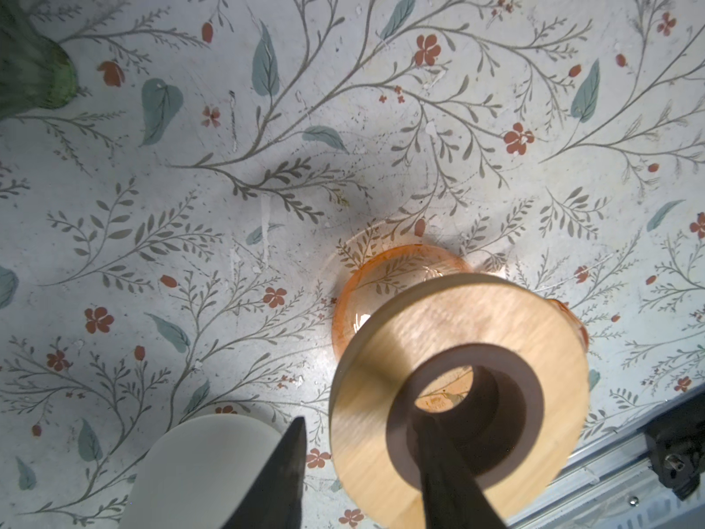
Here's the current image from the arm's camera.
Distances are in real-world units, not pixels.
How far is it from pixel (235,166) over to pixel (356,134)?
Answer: approximately 0.072 m
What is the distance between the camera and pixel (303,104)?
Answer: approximately 0.169 m
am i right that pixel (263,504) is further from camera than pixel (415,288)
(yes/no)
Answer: no
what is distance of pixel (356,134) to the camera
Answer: approximately 0.175 m
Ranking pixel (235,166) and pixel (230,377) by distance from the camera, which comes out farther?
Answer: pixel (230,377)
